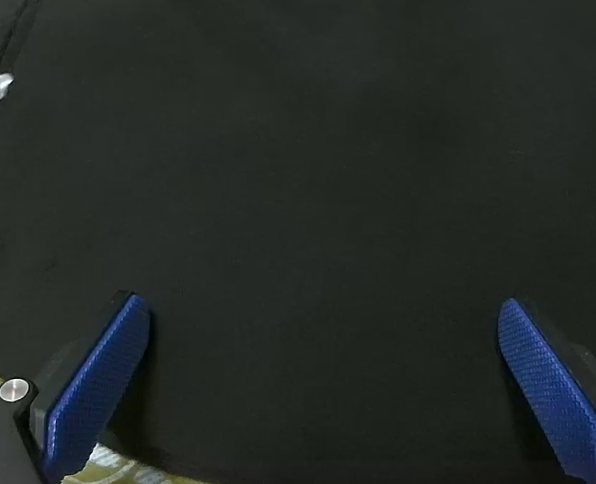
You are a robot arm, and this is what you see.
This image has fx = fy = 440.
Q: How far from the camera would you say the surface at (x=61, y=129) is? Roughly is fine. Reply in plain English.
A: 13 cm, roughly.
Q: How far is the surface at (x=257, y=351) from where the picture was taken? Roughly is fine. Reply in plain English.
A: Somewhere near 12 cm.
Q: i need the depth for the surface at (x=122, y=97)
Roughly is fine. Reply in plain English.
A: Estimated at 14 cm.
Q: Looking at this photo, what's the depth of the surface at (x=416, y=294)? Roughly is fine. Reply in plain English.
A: About 12 cm.
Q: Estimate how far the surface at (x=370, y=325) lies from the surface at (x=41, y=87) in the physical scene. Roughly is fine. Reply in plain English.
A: 14 cm or so.
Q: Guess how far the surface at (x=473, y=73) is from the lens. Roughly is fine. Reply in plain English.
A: Roughly 14 cm.
